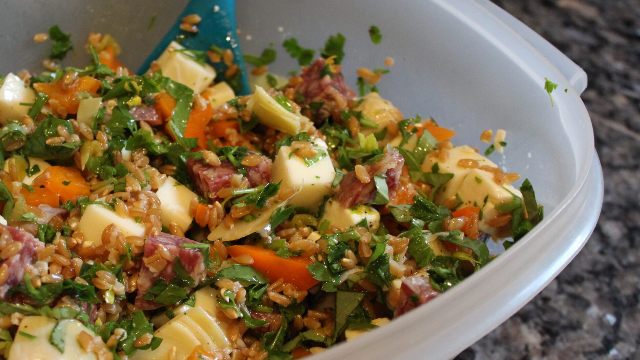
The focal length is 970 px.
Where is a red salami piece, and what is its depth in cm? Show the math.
Location: (224, 175)
Edges: (190, 178), (270, 172)
Size in pixels = sqrt((270 - 190)^2 + (178 - 172)^2) = 80 px
True size: about 2.8 cm
Depth = focal length * true size / size in pixels = 970 * 2.8 / 80 = 34.0 cm
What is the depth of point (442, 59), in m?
0.38
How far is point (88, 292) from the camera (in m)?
0.31
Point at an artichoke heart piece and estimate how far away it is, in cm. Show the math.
Location: (274, 113)
Edges: (251, 97), (300, 131)
Size in pixels = sqrt((300 - 251)^2 + (131 - 97)^2) = 60 px
True size: about 2.2 cm
Depth = focal length * true size / size in pixels = 970 * 2.2 / 60 = 35.6 cm
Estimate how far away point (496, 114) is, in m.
0.37
